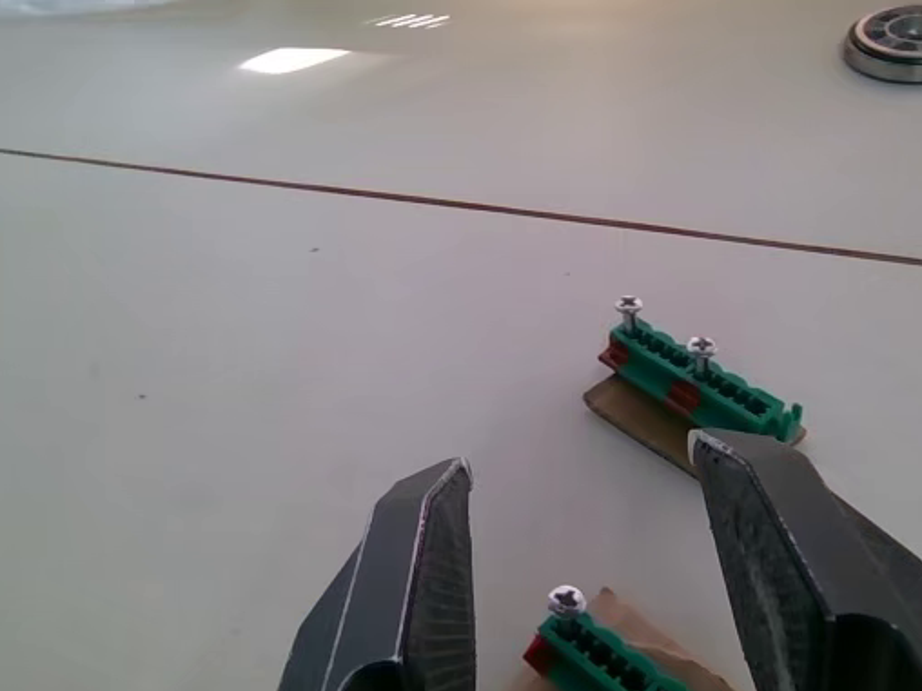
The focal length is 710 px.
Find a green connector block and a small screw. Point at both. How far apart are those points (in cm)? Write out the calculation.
Green connector block: at (647, 358), depth ≈ 16.7 cm
Small screw: at (630, 307), depth ≈ 16.8 cm
Gap in the image plane ≈ 1.3 cm
Depth gap = 16.8 - 16.7 = 0.1 cm
Total distance = sqrt(gap in the image plane^2 + depth gap^2) = sqrt(1.3^2 + 0.1^2) = 1.3 cm
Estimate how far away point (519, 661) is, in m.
0.140
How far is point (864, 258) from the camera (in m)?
0.207
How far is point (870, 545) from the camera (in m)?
0.067
